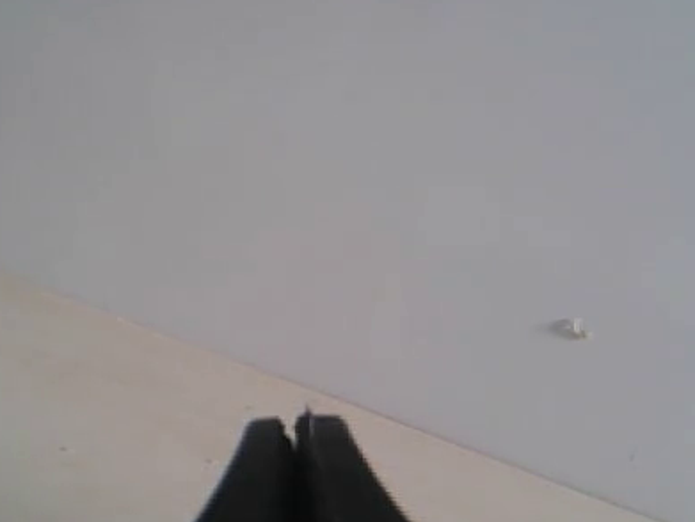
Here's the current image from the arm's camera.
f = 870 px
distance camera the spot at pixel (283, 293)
about 26.4 inches
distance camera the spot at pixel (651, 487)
about 27.1 inches
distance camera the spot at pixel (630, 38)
about 21.9 inches
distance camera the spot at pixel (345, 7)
about 22.5 inches
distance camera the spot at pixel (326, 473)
about 3.9 inches
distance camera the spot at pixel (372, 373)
about 27.0 inches
